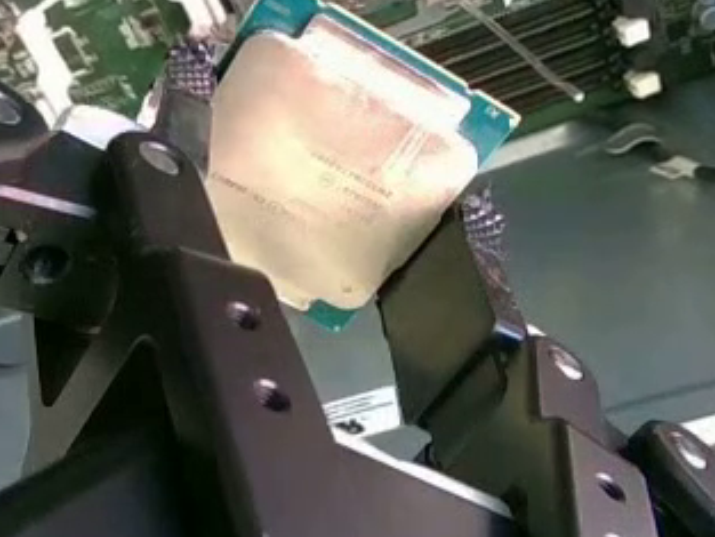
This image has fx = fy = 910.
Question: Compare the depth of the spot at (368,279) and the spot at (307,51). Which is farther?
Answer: The spot at (368,279)

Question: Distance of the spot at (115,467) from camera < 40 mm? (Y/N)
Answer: N

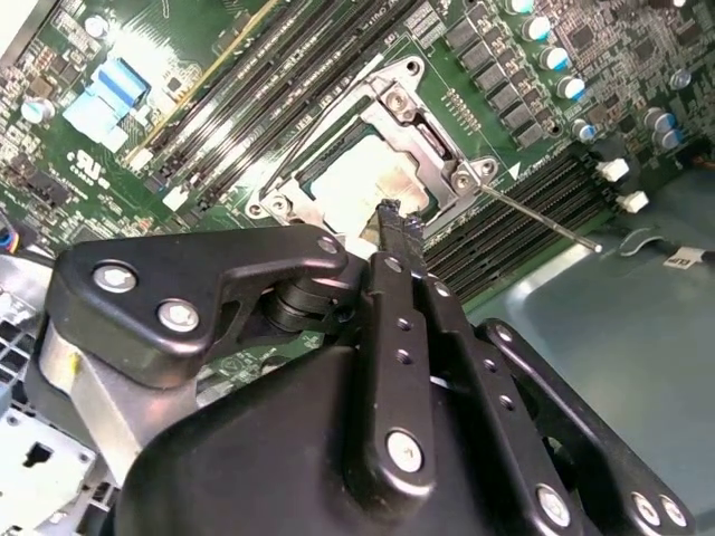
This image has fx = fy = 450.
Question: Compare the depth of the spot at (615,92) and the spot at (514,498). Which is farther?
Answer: The spot at (615,92)

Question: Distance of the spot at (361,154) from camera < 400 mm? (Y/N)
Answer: Y

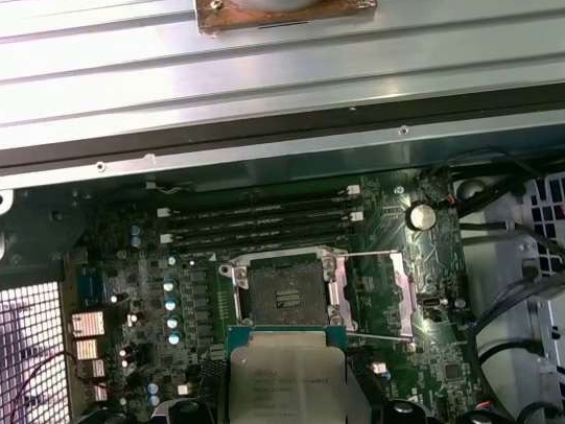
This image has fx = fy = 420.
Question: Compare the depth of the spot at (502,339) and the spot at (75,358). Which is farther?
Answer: The spot at (502,339)

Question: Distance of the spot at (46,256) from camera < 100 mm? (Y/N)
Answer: N

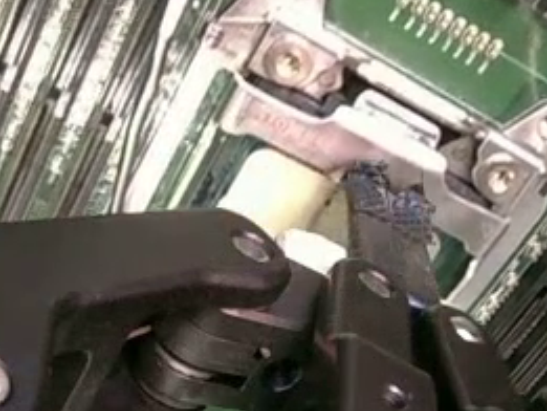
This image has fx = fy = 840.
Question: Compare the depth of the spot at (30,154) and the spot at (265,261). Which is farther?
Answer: The spot at (30,154)

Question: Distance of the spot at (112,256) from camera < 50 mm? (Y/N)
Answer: N

